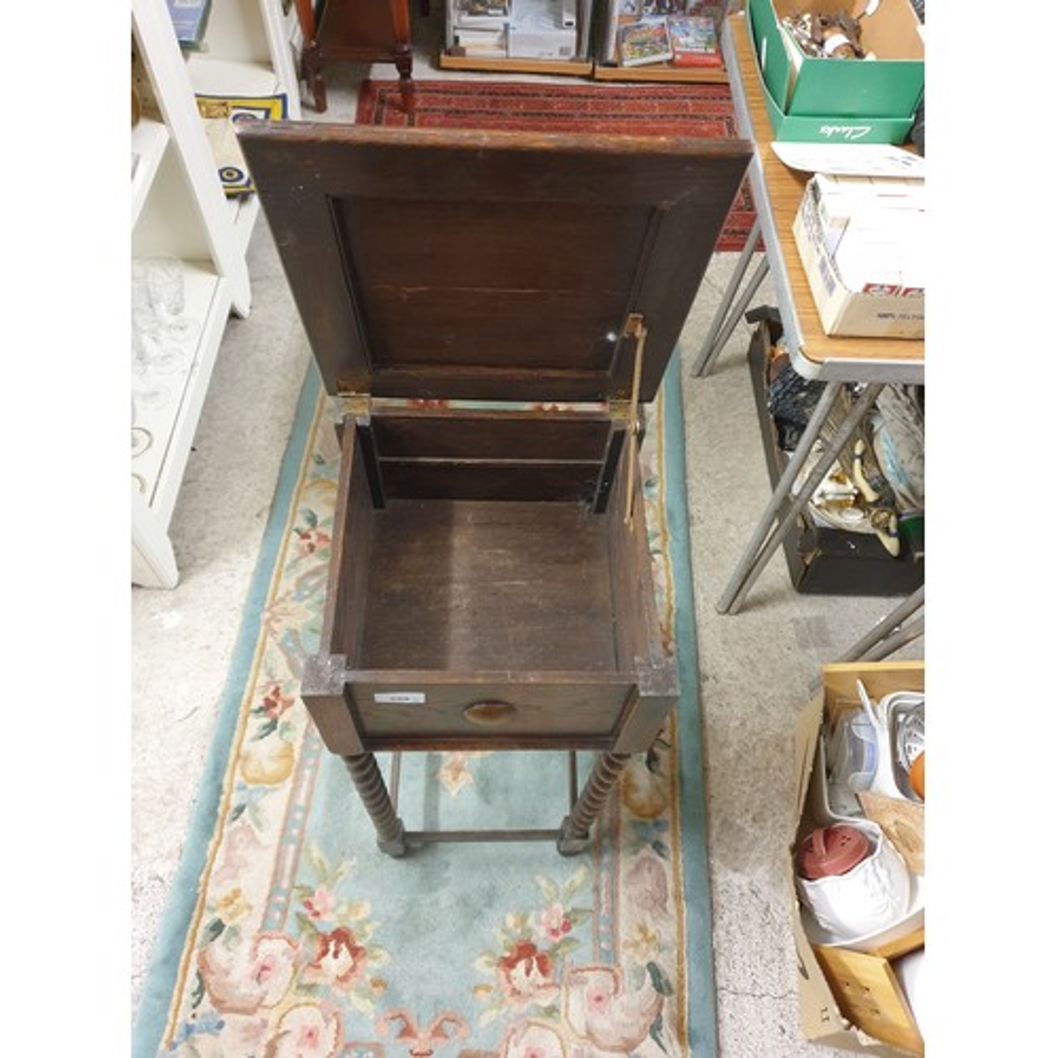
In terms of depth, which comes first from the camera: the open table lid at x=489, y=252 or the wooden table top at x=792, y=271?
The open table lid is closer to the camera.
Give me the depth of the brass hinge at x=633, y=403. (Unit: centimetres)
That's 124.6 centimetres.
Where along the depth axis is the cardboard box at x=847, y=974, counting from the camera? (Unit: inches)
51.4 inches, roughly.
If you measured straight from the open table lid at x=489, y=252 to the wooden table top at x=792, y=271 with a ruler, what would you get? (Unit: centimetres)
Looks like 42.9 centimetres.
